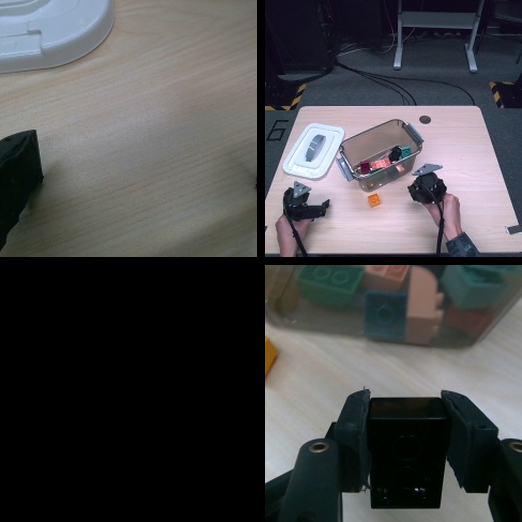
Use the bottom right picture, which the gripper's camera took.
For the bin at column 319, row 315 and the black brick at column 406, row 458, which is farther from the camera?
the bin
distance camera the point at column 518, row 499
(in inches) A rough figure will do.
2 in
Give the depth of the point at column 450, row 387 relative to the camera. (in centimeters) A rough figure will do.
18 cm
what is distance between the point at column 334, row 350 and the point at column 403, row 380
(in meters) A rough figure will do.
0.06 m
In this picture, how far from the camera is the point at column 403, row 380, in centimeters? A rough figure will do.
18 cm
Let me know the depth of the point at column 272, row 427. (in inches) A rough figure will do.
6 in
